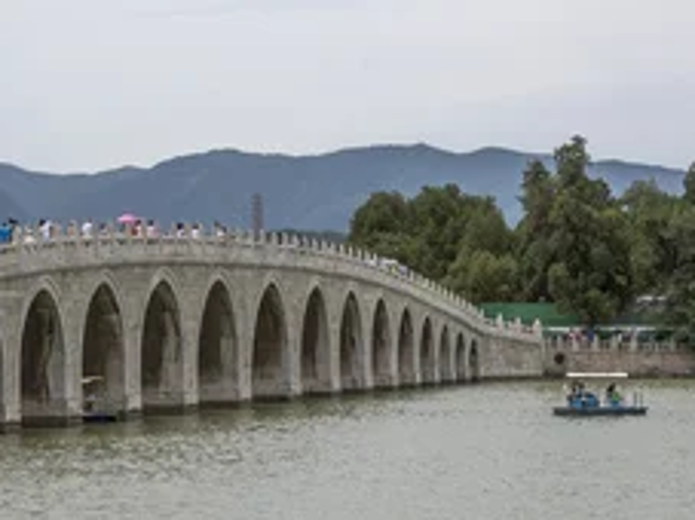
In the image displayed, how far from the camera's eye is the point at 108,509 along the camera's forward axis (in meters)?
26.5

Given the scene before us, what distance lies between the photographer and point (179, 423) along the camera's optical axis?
4501 centimetres

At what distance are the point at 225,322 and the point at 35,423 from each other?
12518mm

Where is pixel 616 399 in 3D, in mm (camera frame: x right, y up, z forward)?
(6439, -3340, 49247)

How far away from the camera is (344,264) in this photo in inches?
2440

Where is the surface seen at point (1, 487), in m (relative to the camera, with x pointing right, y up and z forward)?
(-4.97, -3.28, 28.91)

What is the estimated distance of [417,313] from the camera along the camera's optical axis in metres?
71.5

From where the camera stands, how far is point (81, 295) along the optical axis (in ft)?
139

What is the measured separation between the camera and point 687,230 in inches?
3103

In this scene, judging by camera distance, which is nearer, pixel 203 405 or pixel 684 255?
pixel 203 405

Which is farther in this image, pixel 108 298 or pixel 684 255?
pixel 684 255

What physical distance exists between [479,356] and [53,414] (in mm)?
38594

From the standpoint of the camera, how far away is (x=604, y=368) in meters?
78.3

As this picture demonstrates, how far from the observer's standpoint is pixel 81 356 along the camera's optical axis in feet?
141

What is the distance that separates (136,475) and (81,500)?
3.94 m

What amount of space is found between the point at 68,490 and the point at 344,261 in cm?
3370

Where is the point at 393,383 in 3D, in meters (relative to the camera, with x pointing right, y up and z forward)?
(1.53, -4.19, 68.81)

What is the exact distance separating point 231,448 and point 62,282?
6.13 m

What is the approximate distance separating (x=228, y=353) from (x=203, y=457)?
18621 millimetres

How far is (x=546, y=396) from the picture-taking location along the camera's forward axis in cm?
6368
